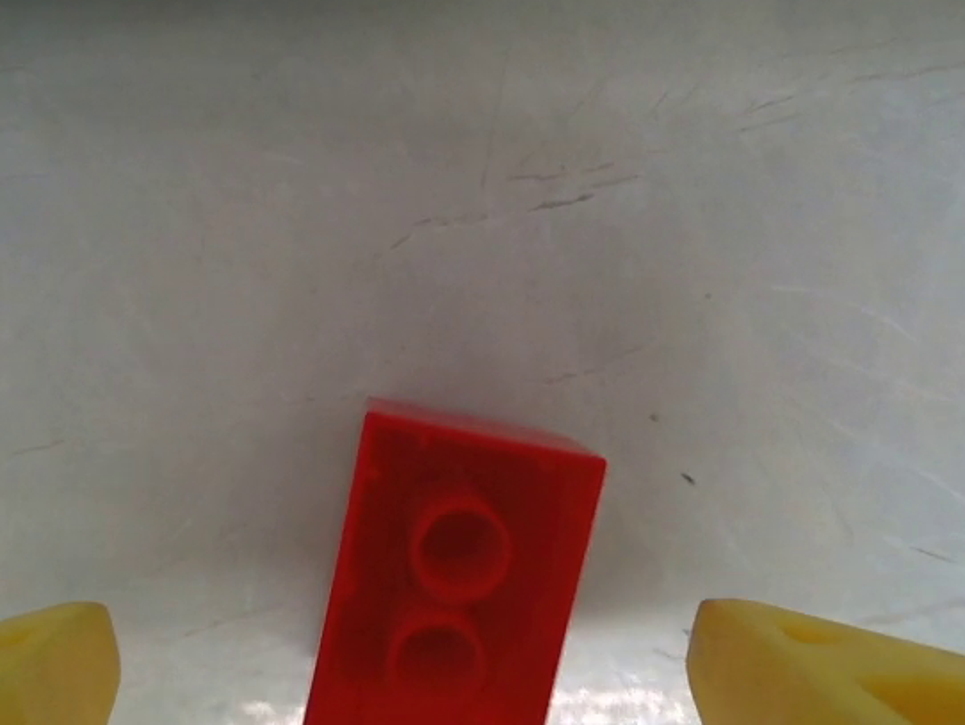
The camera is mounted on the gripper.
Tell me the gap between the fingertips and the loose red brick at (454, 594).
About 1.0 centimetres
